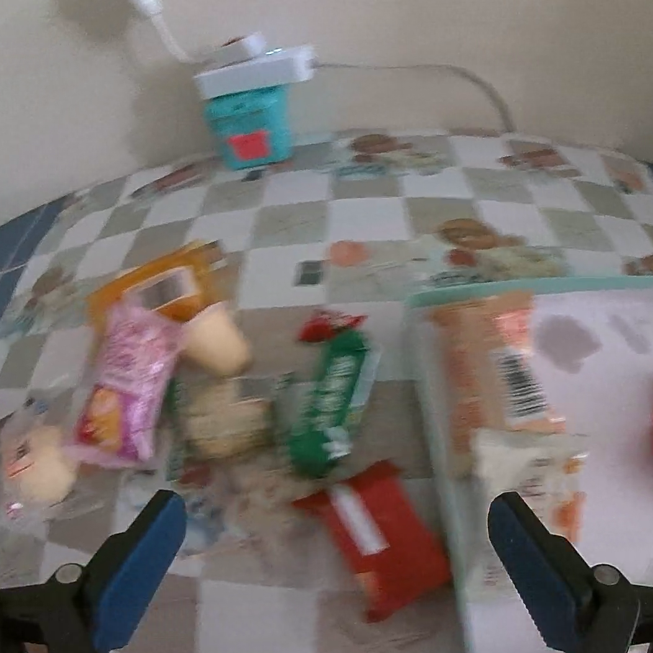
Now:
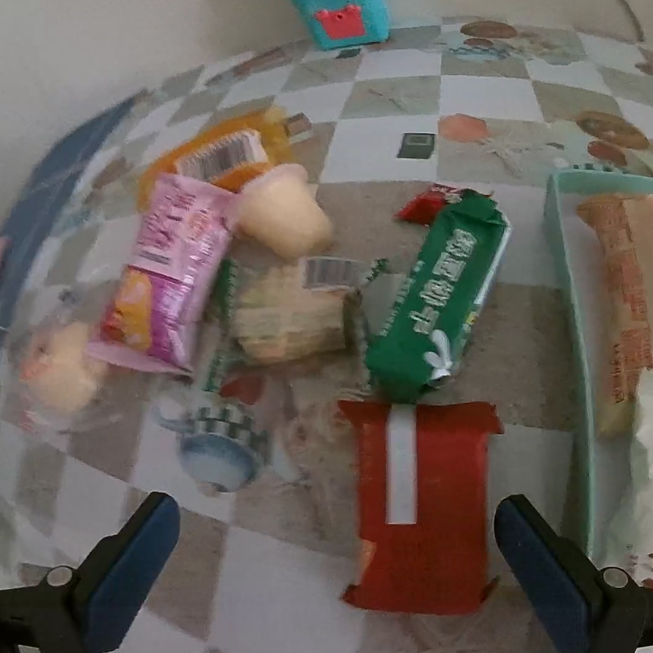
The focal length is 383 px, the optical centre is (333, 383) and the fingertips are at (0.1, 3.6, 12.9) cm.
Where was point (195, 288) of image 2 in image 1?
[153, 401]
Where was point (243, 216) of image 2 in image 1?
[187, 345]
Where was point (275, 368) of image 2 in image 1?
[220, 460]
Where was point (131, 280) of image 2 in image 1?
[101, 396]
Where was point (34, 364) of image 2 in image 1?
[16, 463]
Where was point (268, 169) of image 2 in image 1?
[200, 305]
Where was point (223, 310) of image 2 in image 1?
[173, 418]
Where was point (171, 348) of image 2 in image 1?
[136, 449]
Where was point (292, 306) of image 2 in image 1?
[228, 414]
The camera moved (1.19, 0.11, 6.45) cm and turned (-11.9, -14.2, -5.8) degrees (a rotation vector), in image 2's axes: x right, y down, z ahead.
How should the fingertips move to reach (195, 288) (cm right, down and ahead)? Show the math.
Match in image 1: (153, 401)
Lens distortion: too large to triangulate
Depth ≈ 16.7 cm
Right of the camera ≈ -6.5 cm
Down from the camera ≈ -4.5 cm
From the fingertips = (right, down, depth) - fingertips = (-6.5, -4.5, 16.7) - (0.1, 3.6, 12.9) = (-6.6, -8.1, 3.8) cm
Between the fingers? no
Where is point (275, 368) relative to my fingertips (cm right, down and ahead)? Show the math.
Match in image 1: (220, 460)
Lens distortion: too large to triangulate
Depth ≈ 16.9 cm
Right of the camera = (x - centre x) · depth / focal length = (275 - 333) · 16.9 / 383 = -2.6 cm
Down from the camera = (y - centre y) · depth / focal length = (368 - 383) · 16.9 / 383 = -0.7 cm
From the fingertips = (right, down, depth) - fingertips = (-2.6, -0.7, 16.9) - (0.1, 3.6, 12.9) = (-2.7, -4.3, 4.0) cm
Between the fingers? no
